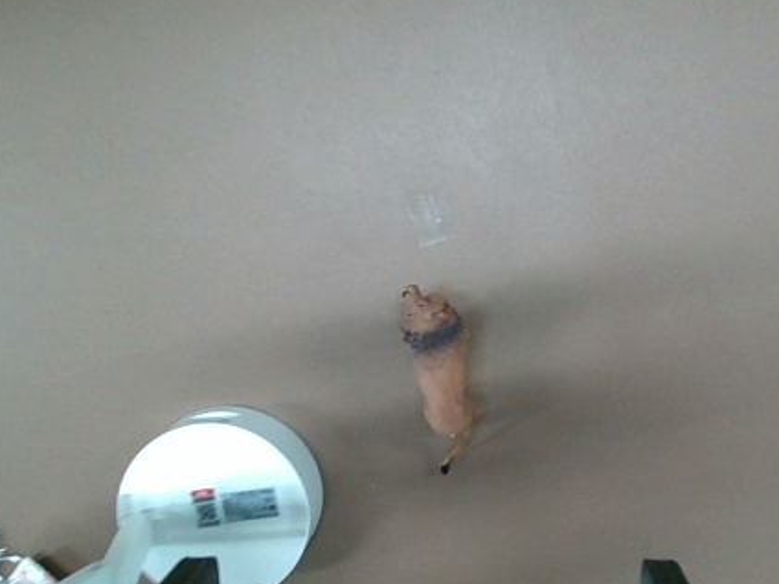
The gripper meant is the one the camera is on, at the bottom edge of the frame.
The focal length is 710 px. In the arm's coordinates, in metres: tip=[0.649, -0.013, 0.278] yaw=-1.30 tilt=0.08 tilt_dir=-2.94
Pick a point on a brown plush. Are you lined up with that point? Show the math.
Brown plush: at (438, 335)
Spot straight below the gripper: (462, 348)
Offset right in the picture ≈ -0.012 m
Offset up in the picture ≈ 0.012 m
Picture right, in the arm's axes = (cos(yaw), sin(yaw)) = (cos(-1.30), sin(-1.30)) = (0.267, -0.964)
Picture up, in the arm's axes = (-sin(yaw), cos(yaw)) = (0.964, 0.267)
Move = offset right × picture right + offset up × picture up = -0.012 × (0.267, -0.964) + 0.012 × (0.964, 0.267) = (0.008, 0.015) m
Target = tip + move = (0.649, -0.013) + (0.008, 0.015) = (0.657, 0.002) m
Length of the move = √(0.008² + 0.015²) = 0.017 m
Lined up (within 0.02 m)? 0.017 < 0.02, so yes
